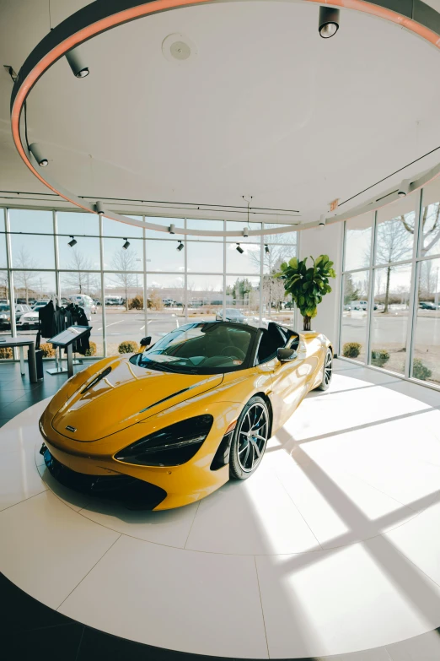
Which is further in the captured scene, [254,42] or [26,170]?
[26,170]

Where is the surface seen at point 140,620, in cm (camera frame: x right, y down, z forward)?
(-34, 124, 125)

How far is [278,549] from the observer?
165 cm

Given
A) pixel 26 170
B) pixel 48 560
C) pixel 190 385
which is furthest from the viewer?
pixel 26 170

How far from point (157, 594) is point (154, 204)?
7.38 meters

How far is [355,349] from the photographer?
7.82 metres

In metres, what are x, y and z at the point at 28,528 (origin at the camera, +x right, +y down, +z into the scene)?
(-1.16, 1.19, 1.76)

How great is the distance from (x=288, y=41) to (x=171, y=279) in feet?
22.0

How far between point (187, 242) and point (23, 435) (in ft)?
22.8

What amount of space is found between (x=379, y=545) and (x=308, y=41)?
3.89 meters

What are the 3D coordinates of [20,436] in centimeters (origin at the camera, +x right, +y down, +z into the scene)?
(-207, 109, 302)

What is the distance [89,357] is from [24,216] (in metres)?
4.07

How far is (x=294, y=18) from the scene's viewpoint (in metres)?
2.35

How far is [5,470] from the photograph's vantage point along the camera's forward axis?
7.81ft

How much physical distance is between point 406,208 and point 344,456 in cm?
590

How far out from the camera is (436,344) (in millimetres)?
5539

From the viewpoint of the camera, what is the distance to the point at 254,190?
6.15m

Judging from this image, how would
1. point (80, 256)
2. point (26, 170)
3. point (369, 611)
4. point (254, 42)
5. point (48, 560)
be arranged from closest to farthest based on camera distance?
point (369, 611), point (48, 560), point (254, 42), point (26, 170), point (80, 256)

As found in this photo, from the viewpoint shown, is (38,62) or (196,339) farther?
(196,339)

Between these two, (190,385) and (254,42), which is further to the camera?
(254,42)

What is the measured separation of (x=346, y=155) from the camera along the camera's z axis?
458 centimetres

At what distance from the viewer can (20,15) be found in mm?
2355

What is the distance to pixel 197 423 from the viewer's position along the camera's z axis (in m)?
1.82
